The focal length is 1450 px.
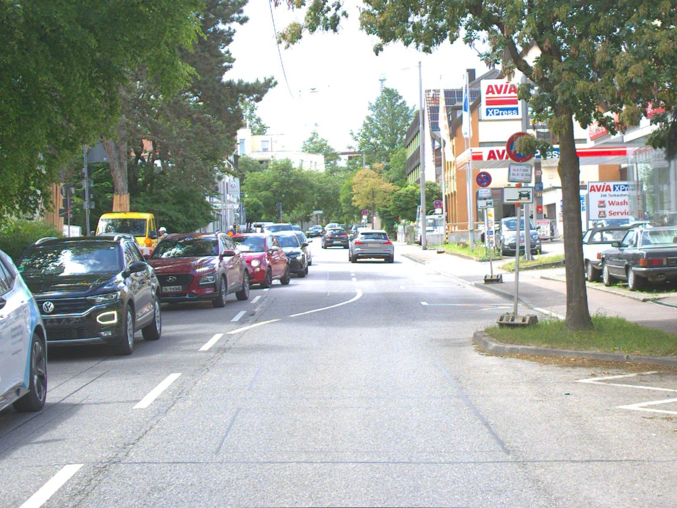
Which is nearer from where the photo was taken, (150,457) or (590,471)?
(590,471)

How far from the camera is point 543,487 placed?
8496 millimetres

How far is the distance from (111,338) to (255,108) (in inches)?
1308

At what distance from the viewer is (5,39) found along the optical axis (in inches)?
1209

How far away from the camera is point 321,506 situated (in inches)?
308

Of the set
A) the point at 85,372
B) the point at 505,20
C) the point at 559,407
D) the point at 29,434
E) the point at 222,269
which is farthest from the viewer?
the point at 222,269

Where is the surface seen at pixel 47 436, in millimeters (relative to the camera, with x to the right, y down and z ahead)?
(-2154, 1341, 10756)

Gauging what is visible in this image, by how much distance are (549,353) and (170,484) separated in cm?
875

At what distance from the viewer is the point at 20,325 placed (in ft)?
38.5

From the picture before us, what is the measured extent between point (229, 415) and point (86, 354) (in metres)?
7.13

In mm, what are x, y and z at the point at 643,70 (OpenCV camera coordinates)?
(3261, -1954, 15470)

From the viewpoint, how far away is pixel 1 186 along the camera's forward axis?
130 ft

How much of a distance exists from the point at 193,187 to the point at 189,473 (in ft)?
226

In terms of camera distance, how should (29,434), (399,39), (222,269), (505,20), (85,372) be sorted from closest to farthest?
(29,434) → (85,372) → (505,20) → (399,39) → (222,269)

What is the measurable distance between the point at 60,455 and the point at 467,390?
191 inches

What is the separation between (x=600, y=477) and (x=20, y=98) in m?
26.9

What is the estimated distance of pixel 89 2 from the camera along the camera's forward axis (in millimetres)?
36670

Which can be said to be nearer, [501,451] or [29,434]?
[501,451]

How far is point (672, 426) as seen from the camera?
11.1m

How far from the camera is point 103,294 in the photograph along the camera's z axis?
17991 mm

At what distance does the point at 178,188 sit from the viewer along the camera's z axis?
76074mm

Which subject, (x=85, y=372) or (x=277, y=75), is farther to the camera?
(x=277, y=75)

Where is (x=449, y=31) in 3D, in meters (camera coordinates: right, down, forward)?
(1.40, -2.77, 18.19)
